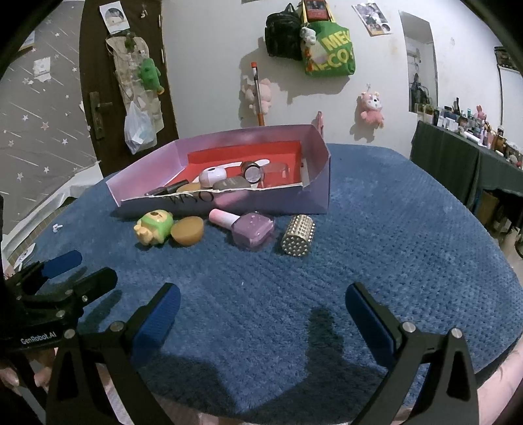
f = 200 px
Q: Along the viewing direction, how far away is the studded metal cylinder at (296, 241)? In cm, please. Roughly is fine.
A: 16 cm
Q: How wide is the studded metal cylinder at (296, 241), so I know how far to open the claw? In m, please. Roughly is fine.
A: 0.02 m
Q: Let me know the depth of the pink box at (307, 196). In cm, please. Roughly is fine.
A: 20 cm
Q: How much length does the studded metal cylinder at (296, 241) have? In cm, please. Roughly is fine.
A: 4 cm
